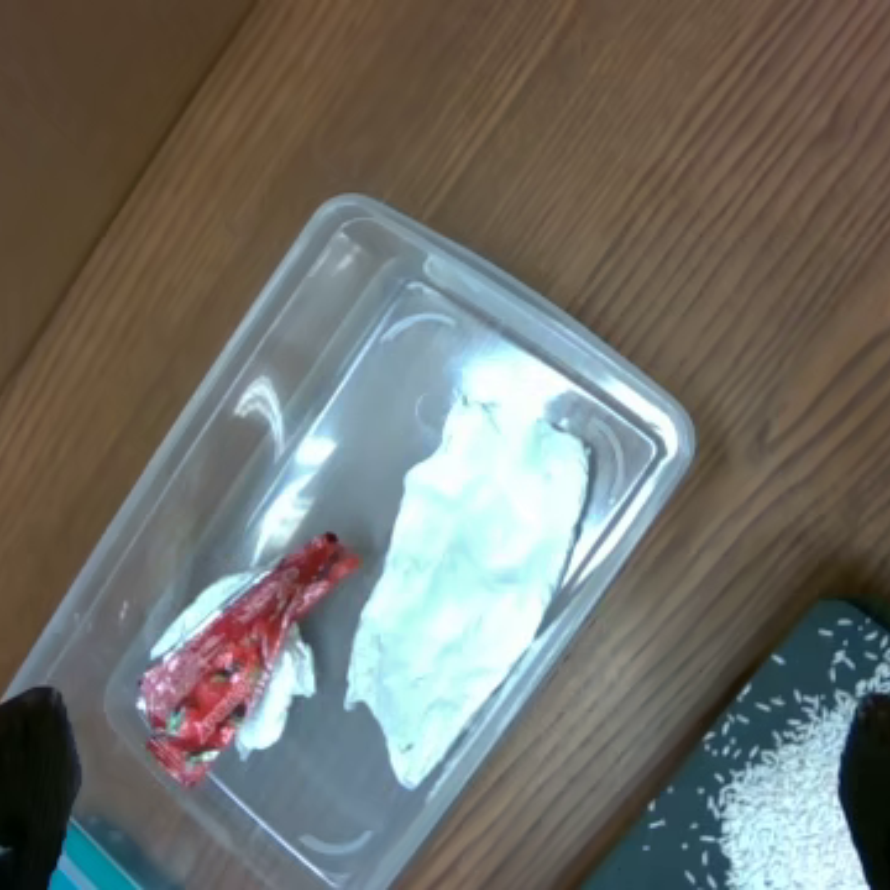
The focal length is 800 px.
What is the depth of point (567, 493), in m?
0.391
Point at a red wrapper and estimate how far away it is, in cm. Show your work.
Position in the image: (201, 688)
Edge pixels: (151, 752), (329, 534)
Span in pixels = √((329 - 151)² + (752 - 534)²) = 281 px
True span ≈ 13.7 cm
Depth = focal length · true span / span in pixels = 800 · 13.7 / 281 = 39.0 cm
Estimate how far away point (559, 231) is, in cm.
41.5
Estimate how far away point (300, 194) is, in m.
0.456
